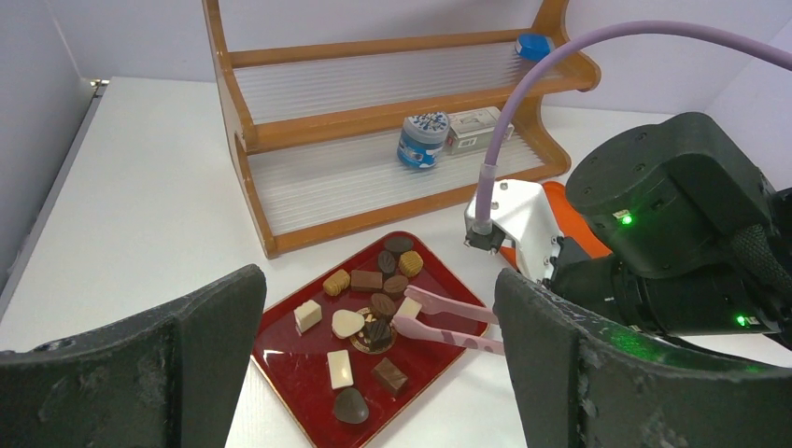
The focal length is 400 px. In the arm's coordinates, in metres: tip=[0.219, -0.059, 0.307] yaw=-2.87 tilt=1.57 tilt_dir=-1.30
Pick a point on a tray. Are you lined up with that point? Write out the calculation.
Tray: pixel (289, 355)
Going straight down, the gripper lands at: (327, 439)
Gap right in the picture ≈ -0.047 m
Gap up in the picture ≈ 0.076 m
Picture right, in the arm's axes = (cos(yaw), sin(yaw)) = (cos(-2.87), sin(-2.87)) = (-0.963, -0.268)
Picture up, in the arm's axes = (-sin(yaw), cos(yaw)) = (0.268, -0.963)
Move = gap right * picture right + gap up * picture up = -0.047 * (-0.963, -0.268) + 0.076 * (0.268, -0.963) = (0.066, -0.061) m
New position = tip + move = (0.219, -0.059) + (0.066, -0.061) = (0.285, -0.120) m
Distance to move = sqrt(0.066^2 + (-0.061)^2) = 0.090 m
Lined up (within 0.02 m)? 0.090 >= 0.02, so no
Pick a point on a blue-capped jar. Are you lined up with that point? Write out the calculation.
Blue-capped jar: pixel (424, 130)
Going straight down, the gripper lands at: (327, 439)
Gap right in the picture ≈ 0.082 m
Gap up in the picture ≈ 0.365 m
Picture right, in the arm's axes = (cos(yaw), sin(yaw)) = (cos(-2.87), sin(-2.87)) = (-0.963, -0.268)
Picture up, in the arm's axes = (-sin(yaw), cos(yaw)) = (0.268, -0.963)
Move = gap right * picture right + gap up * picture up = 0.082 * (-0.963, -0.268) + 0.365 * (0.268, -0.963) = (0.019, -0.373) m
New position = tip + move = (0.219, -0.059) + (0.019, -0.373) = (0.238, -0.432) m
Distance to move = sqrt(0.019^2 + (-0.373)^2) = 0.373 m
Lined up (within 0.02 m)? 0.373 >= 0.02, so no
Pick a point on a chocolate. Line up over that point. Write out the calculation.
Chocolate: pixel (388, 375)
Going straight down, the gripper lands at: (327, 439)
Gap right in the picture ≈ 0.055 m
Gap up in the picture ≈ 0.058 m
Picture right, in the arm's axes = (cos(yaw), sin(yaw)) = (cos(-2.87), sin(-2.87)) = (-0.963, -0.268)
Picture up, in the arm's axes = (-sin(yaw), cos(yaw)) = (0.268, -0.963)
Move = gap right * picture right + gap up * picture up = 0.055 * (-0.963, -0.268) + 0.058 * (0.268, -0.963) = (-0.037, -0.071) m
New position = tip + move = (0.219, -0.059) + (-0.037, -0.071) = (0.182, -0.130) m
Distance to move = sqrt((-0.037)^2 + (-0.071)^2) = 0.080 m
Lined up before the move (within 0.02 m)? 0.080 >= 0.02, so no
